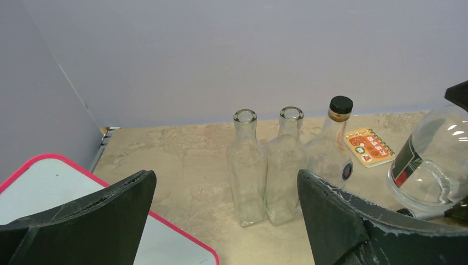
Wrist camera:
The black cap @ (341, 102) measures 3 cm across.
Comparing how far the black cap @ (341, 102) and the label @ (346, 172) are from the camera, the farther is the label.
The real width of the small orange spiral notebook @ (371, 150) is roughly 11 cm.
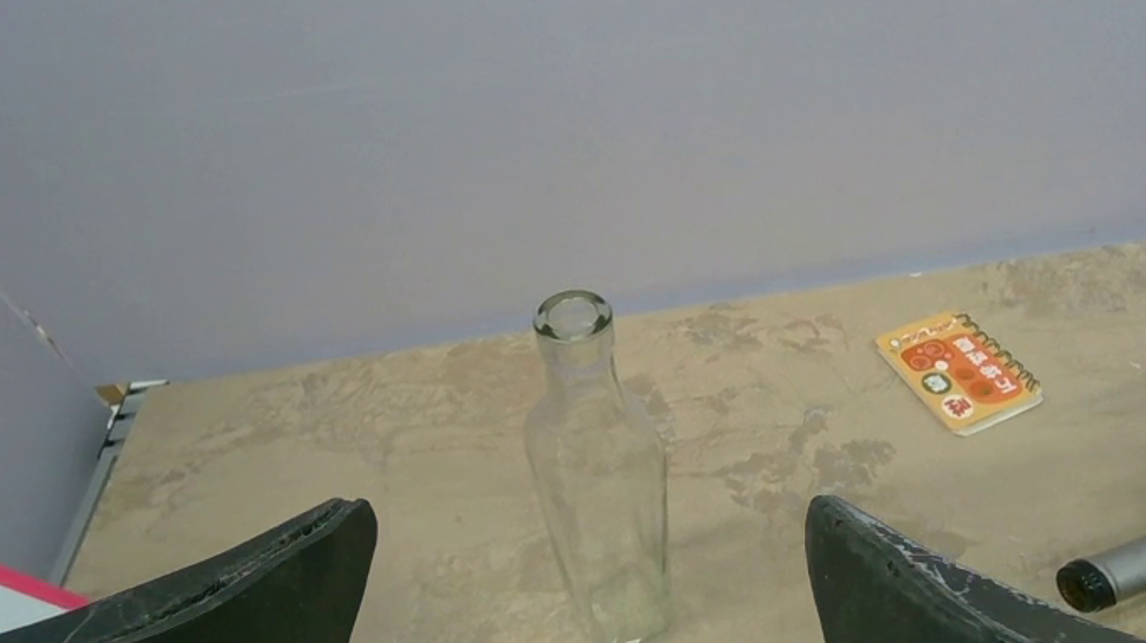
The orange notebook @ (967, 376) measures 11 cm across.
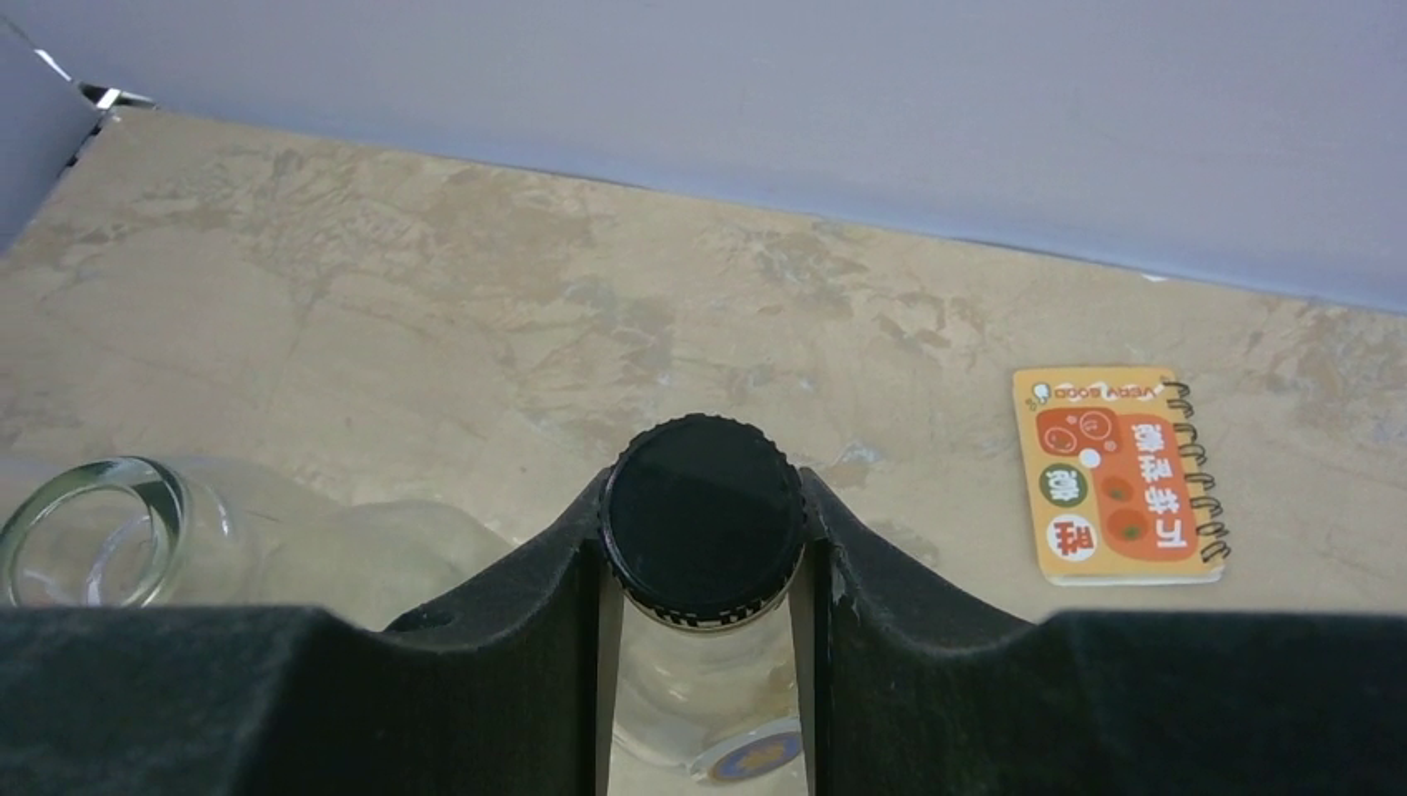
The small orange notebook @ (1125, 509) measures 8 cm across.
